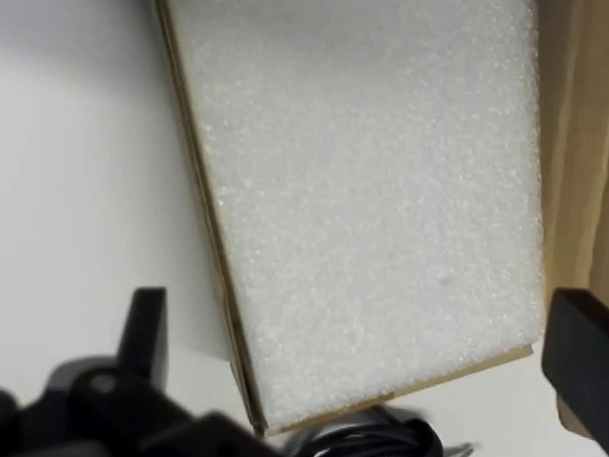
**Along the viewing direction, how far away is pixel (93, 442)?
[A] 151 mm
[B] 104 mm**
B

**Is pixel (462, 391) located more distant from the camera compared to pixel (56, 26)?
[A] No
[B] Yes**
B

**Check whether pixel (80, 61) lies at a greater depth than pixel (270, 273).
[A] Yes
[B] No**
B

